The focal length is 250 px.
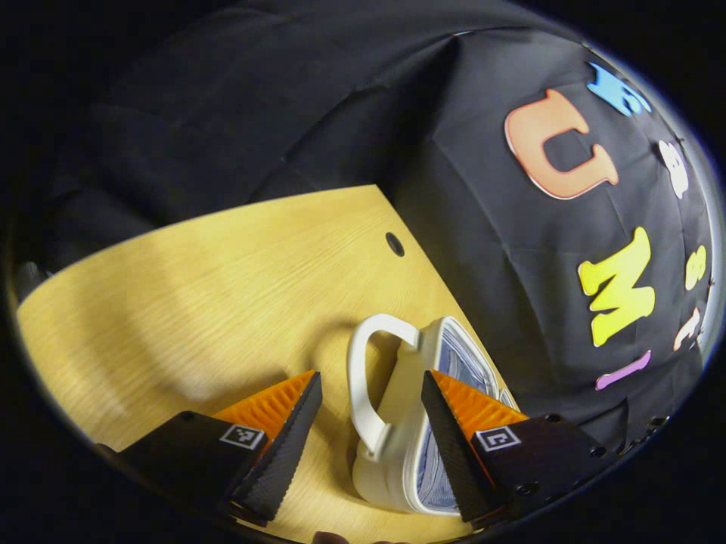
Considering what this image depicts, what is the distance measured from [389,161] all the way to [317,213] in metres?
0.314

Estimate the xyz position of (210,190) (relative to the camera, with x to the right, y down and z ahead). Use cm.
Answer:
(-35.5, -21.4, 44.2)

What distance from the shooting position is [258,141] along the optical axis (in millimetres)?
396

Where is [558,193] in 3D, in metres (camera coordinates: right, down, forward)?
(0.432, -0.205, 0.375)

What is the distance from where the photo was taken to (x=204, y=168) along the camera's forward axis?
15.16 inches

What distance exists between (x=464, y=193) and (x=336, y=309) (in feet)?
1.346

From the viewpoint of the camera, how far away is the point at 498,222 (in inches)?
17.87

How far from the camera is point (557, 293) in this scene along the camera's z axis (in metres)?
0.459

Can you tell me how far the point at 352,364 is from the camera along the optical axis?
135mm

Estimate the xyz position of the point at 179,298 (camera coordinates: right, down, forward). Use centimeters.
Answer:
(-10.3, 1.6, 10.4)

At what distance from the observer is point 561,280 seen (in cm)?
44.4

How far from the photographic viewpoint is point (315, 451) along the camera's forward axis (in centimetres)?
11.2

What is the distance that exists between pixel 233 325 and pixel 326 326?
0.081 meters

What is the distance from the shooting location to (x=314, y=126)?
0.420 meters

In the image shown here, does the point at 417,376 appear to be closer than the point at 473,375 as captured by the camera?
Yes

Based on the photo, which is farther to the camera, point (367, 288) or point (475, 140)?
point (475, 140)

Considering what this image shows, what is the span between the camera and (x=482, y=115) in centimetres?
35.5

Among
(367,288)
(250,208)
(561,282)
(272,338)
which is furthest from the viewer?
(561,282)

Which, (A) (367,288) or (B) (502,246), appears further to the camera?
(B) (502,246)

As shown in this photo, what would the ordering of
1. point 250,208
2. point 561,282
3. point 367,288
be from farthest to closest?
point 561,282
point 367,288
point 250,208

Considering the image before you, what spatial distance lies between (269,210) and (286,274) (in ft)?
0.238

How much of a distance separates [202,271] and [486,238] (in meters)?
0.522

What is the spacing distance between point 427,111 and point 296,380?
557 millimetres
